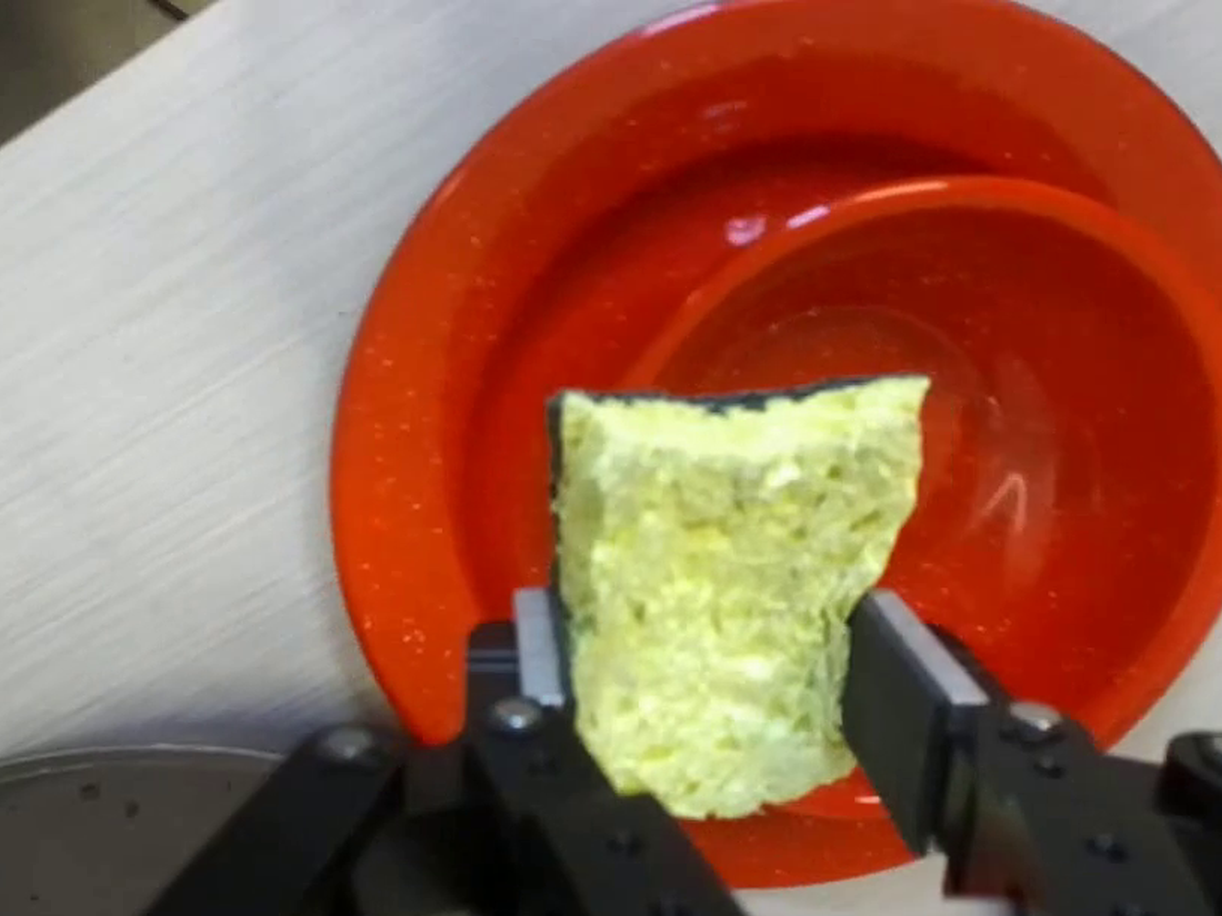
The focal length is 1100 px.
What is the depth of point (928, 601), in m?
0.320
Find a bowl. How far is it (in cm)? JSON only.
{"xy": [1080, 392], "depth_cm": 28.4}
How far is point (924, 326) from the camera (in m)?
0.289
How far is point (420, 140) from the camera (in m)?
0.280
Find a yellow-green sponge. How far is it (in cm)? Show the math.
Location: (742, 576)
Opposite edges: (738, 400), (756, 813)
Size in the image = sqrt((756 - 738)^2 + (813 - 400)^2) = 413 px
Physical size: about 6.4 cm
Distance = focal length * physical size / size in the image = 1100 * 6.4 / 413 = 17.0 cm
